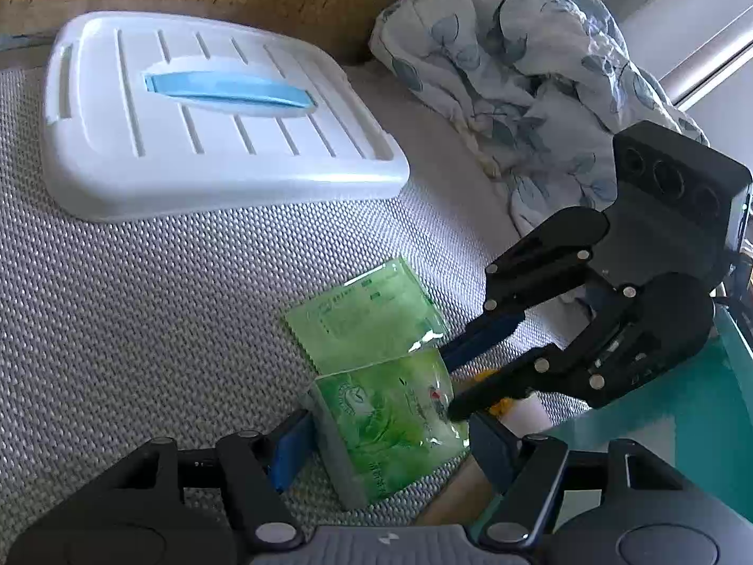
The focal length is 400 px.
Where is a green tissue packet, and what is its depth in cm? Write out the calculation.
Position in the image: (393, 422)
Edges: (367, 367), (409, 484)
Span in pixels = √((409 - 367)² + (484 - 367)²) = 124 px
Physical span ≈ 5.2 cm
Depth = focal length · physical span / span in pixels = 400 · 5.2 / 124 = 16.8 cm
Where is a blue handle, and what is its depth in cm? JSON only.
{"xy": [230, 88], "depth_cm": 21.6}
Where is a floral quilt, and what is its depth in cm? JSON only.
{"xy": [531, 72], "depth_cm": 33.1}
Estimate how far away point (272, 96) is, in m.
0.24
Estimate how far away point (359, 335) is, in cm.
20.3
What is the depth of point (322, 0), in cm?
30.4
